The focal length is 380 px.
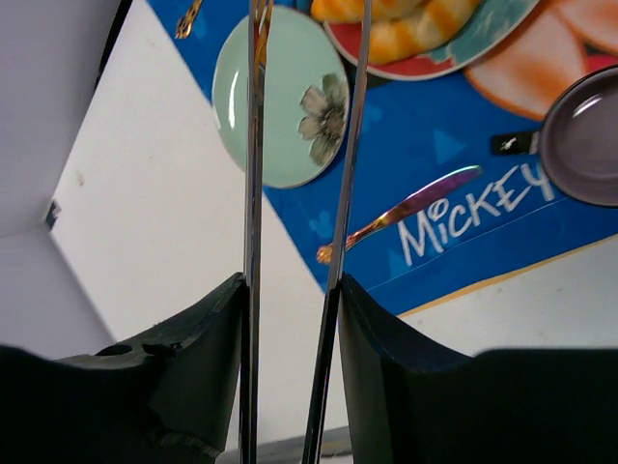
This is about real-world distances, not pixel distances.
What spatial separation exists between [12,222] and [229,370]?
1044 millimetres

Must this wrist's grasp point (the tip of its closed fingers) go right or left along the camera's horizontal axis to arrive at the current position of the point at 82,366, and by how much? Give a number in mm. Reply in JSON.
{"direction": "left", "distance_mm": 19}

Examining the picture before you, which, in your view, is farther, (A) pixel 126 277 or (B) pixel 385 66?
(A) pixel 126 277

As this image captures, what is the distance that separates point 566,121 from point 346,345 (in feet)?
0.916

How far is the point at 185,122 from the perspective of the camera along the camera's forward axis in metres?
0.561

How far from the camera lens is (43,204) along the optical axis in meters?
0.903

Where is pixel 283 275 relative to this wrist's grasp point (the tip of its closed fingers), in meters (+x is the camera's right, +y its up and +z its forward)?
(-0.031, -0.039, 0.397)

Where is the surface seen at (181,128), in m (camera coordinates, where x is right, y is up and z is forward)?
(-0.195, 0.166, 0.572)

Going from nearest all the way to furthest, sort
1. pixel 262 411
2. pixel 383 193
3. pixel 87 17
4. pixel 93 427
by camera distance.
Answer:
pixel 93 427, pixel 383 193, pixel 87 17, pixel 262 411

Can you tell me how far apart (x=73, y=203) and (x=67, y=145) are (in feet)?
0.435

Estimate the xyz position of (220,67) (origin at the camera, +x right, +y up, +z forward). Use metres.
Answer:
(-0.111, 0.214, 0.472)

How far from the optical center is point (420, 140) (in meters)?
0.376

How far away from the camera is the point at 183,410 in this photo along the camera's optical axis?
0.072m

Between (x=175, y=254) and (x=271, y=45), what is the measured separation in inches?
15.87

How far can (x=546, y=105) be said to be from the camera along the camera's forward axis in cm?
31.1

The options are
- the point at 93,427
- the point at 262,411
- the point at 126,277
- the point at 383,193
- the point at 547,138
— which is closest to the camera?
the point at 93,427

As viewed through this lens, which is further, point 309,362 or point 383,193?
point 309,362

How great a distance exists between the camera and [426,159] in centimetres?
37.9

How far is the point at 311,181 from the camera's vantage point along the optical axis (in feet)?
1.530

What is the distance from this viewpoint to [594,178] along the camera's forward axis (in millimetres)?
299

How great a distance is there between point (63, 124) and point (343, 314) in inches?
31.94

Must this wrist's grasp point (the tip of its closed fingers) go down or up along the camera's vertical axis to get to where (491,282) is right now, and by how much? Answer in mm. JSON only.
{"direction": "down", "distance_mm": 29}

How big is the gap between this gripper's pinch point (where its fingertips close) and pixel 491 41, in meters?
0.279

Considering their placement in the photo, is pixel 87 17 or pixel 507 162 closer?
pixel 507 162

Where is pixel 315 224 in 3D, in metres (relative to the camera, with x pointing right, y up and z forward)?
(0.008, 0.016, 0.483)

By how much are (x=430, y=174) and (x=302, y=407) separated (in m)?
0.430

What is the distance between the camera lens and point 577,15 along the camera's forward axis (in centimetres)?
28.4
